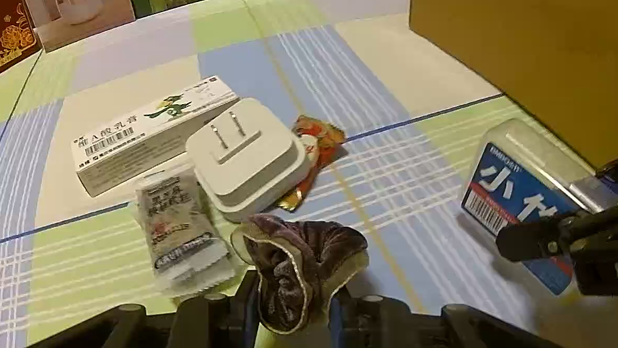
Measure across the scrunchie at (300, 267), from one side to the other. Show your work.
Real size ≈ 3.6 cm
Edges: (291, 221), (326, 316)
Size in pixels = √((326 - 291)² + (316 - 221)²) = 101 px
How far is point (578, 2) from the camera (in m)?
0.190
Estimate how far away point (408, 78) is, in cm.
32.1
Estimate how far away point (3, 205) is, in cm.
24.9
